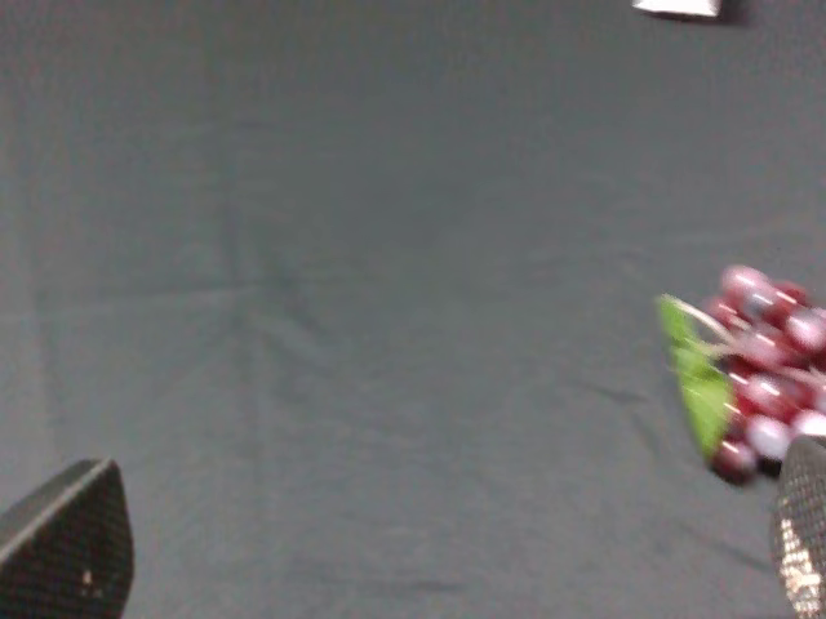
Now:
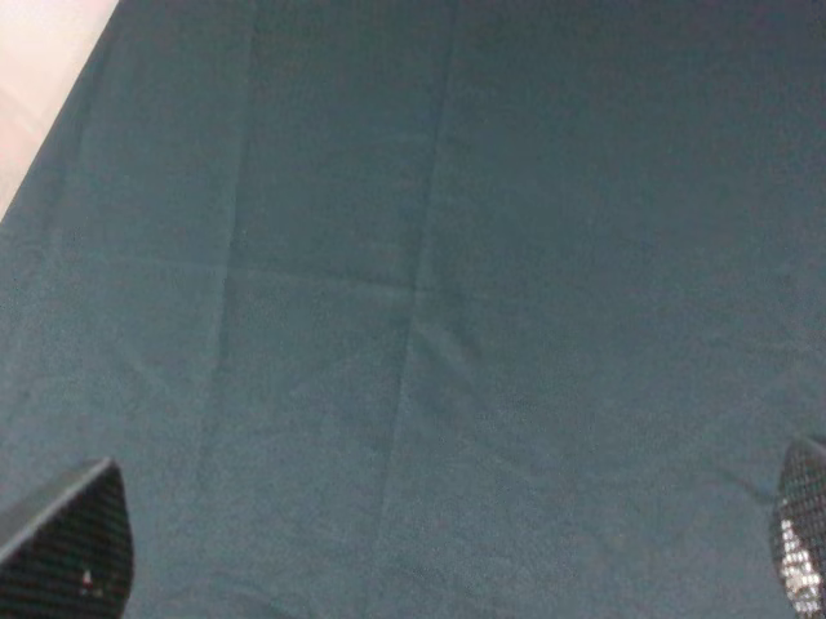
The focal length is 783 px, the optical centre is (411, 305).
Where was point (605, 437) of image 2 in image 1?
[467, 380]
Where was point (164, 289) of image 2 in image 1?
out of view
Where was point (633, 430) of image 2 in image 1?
[490, 366]
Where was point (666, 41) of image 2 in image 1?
out of view
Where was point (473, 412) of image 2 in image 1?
[334, 392]
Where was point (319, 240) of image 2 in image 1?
[131, 258]
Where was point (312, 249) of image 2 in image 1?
[126, 269]
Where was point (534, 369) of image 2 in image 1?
[385, 333]
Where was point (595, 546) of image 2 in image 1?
[481, 487]
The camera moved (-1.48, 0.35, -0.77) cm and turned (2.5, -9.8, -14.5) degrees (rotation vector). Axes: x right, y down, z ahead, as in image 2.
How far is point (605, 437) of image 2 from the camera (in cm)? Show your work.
In image 1: (467, 380)
Lens distortion: small
Corrected for the turn = (467, 380) rotated by (-2.5, 9.8, 14.5) degrees = (578, 446)
Shift in x = 578 - 605 = -27 px
Pixels from centre = 578 - 411 = 167 px
Depth = (focal length * move right - pixels from centre * move ahead) / shift = (783 * (-1.48) - 167 * (-0.77)) / (-27) = (-1158.84 - (-128.59)) / (-27) = -1030.25 / (-27) = 38.2 cm
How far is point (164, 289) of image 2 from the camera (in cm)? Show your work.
In image 1: out of view, so can't triangulate
Estimated depth ≈ 41.8 cm
